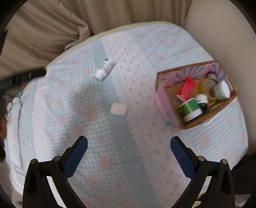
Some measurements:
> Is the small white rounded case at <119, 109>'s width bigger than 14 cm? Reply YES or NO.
NO
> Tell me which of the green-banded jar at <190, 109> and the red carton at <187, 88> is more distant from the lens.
the red carton
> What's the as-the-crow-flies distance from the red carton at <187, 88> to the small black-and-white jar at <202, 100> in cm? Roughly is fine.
7 cm
